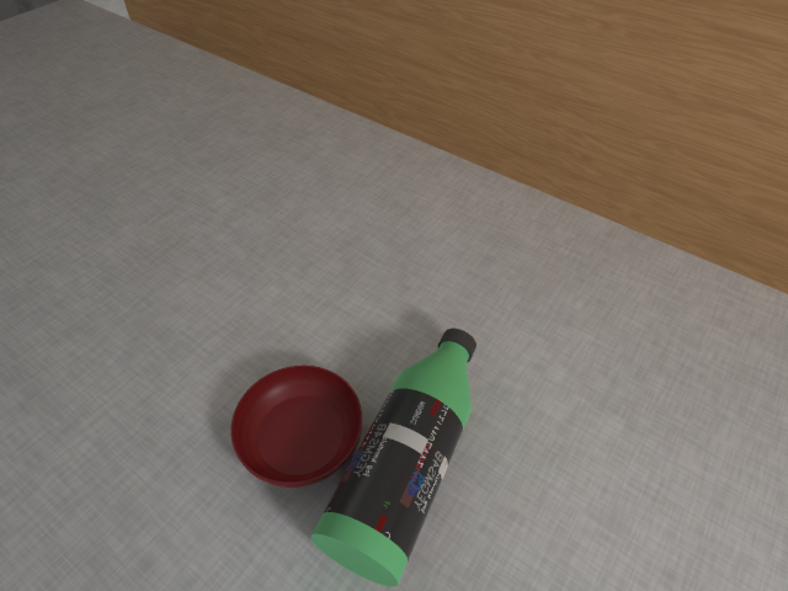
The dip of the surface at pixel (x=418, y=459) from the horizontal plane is 27°.
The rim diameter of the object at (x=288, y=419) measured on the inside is 9.8 cm.
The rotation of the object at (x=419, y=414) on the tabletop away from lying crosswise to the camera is 65°.
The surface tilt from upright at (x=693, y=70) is 0°.
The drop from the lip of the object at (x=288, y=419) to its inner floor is 2.3 cm.
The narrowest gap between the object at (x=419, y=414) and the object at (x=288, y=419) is 0.5 cm.
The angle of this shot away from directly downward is 40°.
